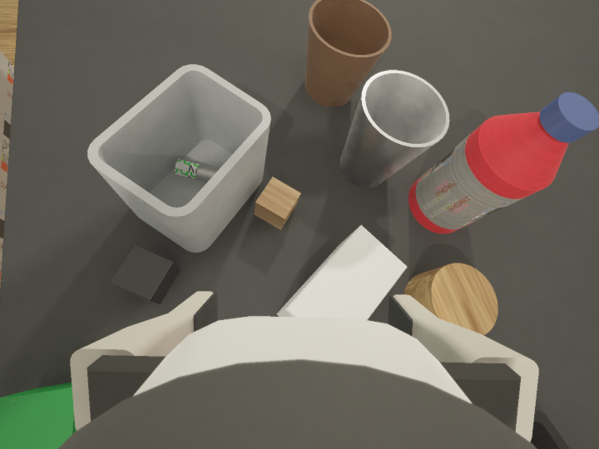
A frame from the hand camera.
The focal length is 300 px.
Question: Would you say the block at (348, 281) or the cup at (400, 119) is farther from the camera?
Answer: cup

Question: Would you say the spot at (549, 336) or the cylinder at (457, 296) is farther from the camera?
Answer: spot at (549, 336)

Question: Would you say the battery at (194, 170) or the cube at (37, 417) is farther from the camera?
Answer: battery

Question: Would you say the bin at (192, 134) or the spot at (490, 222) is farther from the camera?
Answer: spot at (490, 222)

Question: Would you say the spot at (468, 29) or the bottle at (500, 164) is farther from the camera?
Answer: spot at (468, 29)

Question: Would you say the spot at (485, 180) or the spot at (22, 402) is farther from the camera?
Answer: spot at (485, 180)

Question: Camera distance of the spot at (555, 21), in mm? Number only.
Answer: 497

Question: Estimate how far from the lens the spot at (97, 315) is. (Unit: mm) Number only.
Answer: 238

